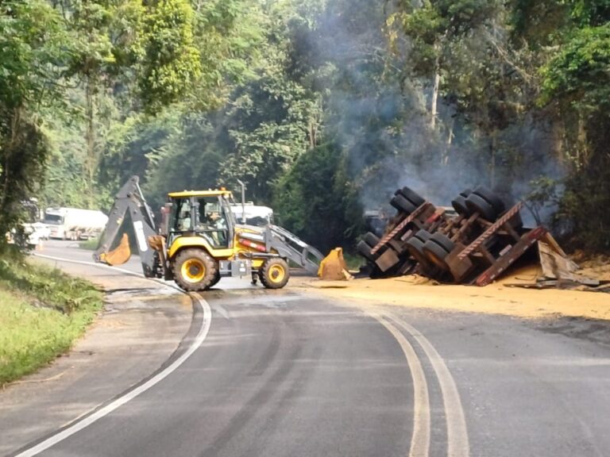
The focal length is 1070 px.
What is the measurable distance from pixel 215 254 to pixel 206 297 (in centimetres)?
225

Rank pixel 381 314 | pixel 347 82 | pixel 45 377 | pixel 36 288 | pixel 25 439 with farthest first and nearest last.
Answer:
pixel 347 82 > pixel 36 288 > pixel 381 314 > pixel 45 377 > pixel 25 439

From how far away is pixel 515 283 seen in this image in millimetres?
29556

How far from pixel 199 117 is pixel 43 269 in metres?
43.3

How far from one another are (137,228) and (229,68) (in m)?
6.29

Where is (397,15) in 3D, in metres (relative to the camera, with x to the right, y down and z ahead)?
(3.83, -8.83, 44.05)

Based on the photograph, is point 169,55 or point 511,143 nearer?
point 169,55

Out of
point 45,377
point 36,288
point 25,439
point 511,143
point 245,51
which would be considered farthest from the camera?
point 511,143

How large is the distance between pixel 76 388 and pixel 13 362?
2312 millimetres

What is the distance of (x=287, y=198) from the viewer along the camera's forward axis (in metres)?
62.7

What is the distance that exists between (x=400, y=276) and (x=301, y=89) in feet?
108

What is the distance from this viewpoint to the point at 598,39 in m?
29.3

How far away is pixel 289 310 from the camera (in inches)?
923

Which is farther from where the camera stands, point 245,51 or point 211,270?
point 245,51

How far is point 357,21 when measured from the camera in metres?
51.7

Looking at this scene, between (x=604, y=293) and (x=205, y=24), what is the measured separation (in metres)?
13.8

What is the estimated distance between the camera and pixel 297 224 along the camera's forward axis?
60.7 m

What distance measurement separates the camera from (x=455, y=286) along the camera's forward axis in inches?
1197

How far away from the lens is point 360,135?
54.8m

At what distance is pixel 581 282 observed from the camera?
2824cm

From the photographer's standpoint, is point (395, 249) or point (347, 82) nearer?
point (395, 249)

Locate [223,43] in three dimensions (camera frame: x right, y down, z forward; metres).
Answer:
(-2.50, -5.70, 32.82)

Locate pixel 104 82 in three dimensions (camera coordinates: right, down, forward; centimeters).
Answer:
(-568, -415, 3032)
